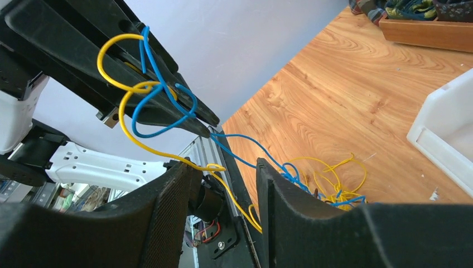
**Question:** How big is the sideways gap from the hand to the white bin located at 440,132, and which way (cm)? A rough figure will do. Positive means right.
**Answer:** 27

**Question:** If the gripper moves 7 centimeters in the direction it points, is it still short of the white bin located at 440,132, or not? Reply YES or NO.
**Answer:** YES.

